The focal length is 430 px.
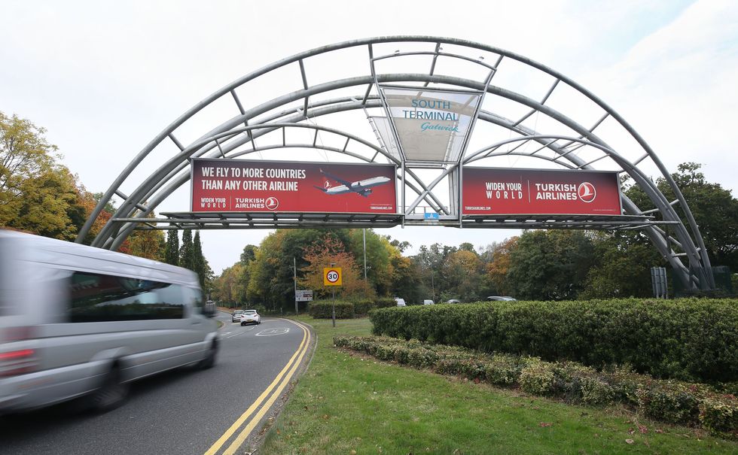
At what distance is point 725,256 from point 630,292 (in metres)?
6.60

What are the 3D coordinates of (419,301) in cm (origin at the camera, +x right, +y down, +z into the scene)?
(822, 1193, 6981)

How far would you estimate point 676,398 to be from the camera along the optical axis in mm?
5004

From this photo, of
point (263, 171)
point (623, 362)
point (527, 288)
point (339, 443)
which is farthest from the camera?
point (527, 288)

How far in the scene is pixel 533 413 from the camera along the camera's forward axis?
5.49 metres

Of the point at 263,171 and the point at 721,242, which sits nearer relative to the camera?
the point at 263,171

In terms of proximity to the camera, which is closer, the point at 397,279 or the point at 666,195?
the point at 666,195

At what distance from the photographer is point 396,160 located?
1634cm

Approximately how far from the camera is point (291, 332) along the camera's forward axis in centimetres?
2370

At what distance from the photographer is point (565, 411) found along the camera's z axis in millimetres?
5543

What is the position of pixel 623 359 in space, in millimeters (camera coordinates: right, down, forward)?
(4035, 2104, 6855)

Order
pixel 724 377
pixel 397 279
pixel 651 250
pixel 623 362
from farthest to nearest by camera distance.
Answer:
pixel 397 279 > pixel 651 250 > pixel 623 362 > pixel 724 377

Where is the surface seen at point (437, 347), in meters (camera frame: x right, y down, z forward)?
(1.66, 2.92, 10.53)

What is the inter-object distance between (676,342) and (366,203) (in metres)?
11.1

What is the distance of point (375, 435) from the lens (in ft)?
15.9

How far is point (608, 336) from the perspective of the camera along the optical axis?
704cm

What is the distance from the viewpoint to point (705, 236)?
2881 centimetres

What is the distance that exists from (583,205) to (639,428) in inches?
561

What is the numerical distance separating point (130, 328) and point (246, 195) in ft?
28.9

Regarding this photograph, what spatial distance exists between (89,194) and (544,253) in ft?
155

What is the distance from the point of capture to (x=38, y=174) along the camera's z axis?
22484 mm

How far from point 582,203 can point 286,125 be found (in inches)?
480

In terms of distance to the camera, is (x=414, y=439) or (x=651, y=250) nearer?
(x=414, y=439)
